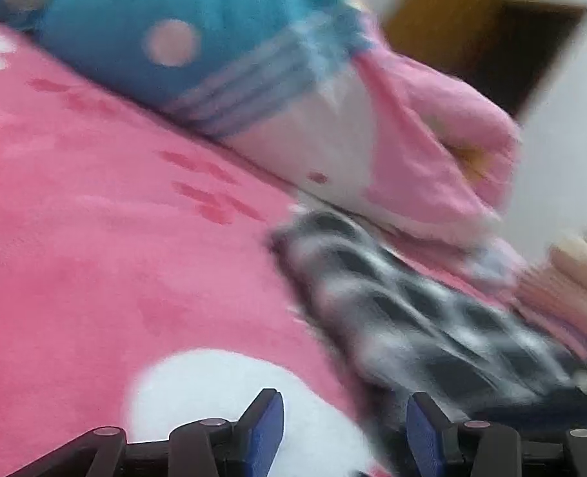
> Work out how far the spot at column 166, row 366 is from the camera's viewpoint.
[A] 0.169 metres
[B] 0.086 metres
[A] 0.169 metres
> Estimate how far from the lens the spot at column 418, row 82 is.
[A] 1.560 metres
[B] 0.800 metres
[B] 0.800 metres
> How far away from the viewer does the spot at column 215, row 182 sit?
[A] 0.485 metres
[B] 0.251 metres
[A] 0.485 metres
